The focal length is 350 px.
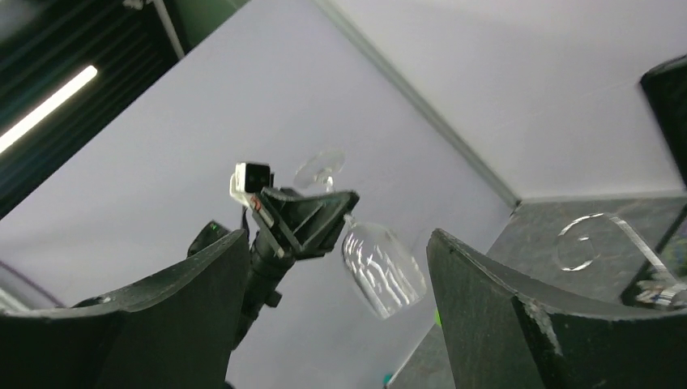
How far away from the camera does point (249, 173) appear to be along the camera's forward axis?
0.447 m

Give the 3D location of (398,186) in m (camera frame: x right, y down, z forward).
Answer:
(0.160, -0.025, 0.981)

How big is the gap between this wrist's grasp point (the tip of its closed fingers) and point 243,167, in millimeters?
326

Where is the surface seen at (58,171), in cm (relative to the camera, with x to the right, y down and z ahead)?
(-63.5, -5.5, 77.8)

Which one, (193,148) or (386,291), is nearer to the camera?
(386,291)

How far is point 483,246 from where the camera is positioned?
3.402ft

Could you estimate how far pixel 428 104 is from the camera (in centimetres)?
98.7

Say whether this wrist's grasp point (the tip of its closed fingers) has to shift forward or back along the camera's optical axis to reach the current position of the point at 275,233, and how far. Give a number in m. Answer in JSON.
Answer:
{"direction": "forward", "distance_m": 0.254}

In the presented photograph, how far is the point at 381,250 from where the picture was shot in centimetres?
34.7

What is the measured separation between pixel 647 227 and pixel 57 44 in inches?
102.97

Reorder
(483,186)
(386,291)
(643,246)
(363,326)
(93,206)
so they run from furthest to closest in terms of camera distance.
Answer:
(483,186), (363,326), (93,206), (643,246), (386,291)

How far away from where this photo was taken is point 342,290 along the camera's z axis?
0.932 meters

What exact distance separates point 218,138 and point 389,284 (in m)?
0.675

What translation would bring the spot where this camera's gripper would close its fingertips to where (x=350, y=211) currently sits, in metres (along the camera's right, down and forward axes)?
(0.011, 0.000, 0.234)

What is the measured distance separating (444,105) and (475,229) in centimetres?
37.3

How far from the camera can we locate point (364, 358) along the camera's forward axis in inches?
36.98

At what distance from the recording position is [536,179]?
91.2 cm

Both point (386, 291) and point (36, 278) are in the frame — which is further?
point (36, 278)

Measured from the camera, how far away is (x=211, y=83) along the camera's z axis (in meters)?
0.863

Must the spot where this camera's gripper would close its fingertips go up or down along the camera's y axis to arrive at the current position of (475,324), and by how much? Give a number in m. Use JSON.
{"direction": "down", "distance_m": 0.018}

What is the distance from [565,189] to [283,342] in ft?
2.637

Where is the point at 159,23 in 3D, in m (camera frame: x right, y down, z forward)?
(-1.279, -1.204, 2.434)

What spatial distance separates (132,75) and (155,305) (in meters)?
3.200

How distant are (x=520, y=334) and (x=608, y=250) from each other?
746 mm

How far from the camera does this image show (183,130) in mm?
843

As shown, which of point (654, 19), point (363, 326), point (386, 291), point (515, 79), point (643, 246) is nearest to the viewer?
point (386, 291)

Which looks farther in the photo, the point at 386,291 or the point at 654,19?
the point at 654,19
